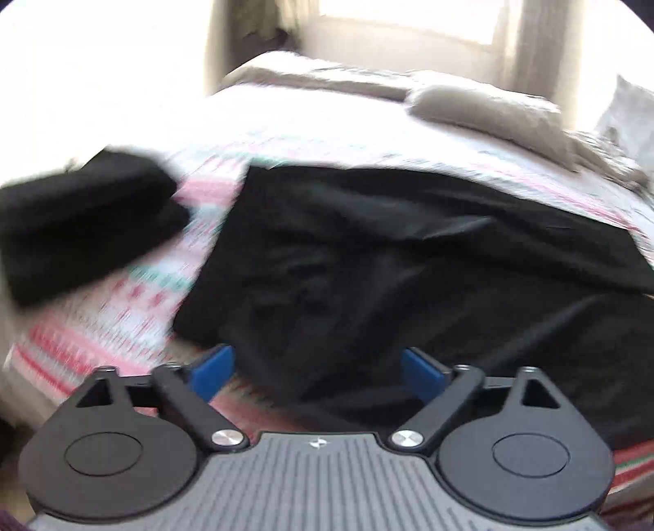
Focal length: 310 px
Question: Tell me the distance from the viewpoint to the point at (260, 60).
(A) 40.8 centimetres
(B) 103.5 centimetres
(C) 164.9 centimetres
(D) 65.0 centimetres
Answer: (B)

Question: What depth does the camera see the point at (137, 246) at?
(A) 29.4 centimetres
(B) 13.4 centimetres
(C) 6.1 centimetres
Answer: (A)

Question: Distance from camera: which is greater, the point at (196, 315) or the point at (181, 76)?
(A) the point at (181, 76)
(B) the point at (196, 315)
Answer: (A)

